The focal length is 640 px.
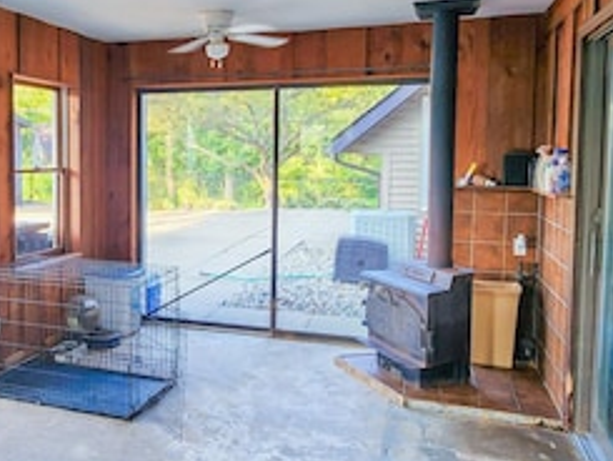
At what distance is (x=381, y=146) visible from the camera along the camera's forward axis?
17.5 ft

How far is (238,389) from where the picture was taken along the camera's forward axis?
4.10 meters

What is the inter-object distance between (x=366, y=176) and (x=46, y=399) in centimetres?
302

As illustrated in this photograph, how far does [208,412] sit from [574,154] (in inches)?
95.3

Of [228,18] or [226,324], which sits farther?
[226,324]

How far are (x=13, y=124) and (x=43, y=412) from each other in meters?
1.93

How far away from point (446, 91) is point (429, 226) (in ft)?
2.83

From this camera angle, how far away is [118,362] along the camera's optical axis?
14.4 feet

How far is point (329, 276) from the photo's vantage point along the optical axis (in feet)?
18.6

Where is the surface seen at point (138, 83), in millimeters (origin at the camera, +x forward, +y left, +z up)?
(5225, 1446, 1251)

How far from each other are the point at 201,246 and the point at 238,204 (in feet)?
1.89

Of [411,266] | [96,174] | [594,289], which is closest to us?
[594,289]

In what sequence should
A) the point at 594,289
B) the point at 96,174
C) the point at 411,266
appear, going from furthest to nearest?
the point at 96,174, the point at 411,266, the point at 594,289

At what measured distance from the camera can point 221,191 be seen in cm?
558

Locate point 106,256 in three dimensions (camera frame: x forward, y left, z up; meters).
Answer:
(5.34, 1.76, -0.23)

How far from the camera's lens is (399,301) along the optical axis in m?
4.20

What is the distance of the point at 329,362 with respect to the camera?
475 centimetres

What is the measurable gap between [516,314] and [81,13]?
11.6ft

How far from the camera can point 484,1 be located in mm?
4220

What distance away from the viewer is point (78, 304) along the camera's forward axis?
4516 mm

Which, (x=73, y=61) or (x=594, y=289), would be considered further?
(x=73, y=61)

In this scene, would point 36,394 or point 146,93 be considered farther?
point 146,93

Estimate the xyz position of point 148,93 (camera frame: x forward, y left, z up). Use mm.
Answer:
(5369, 1394, 1193)
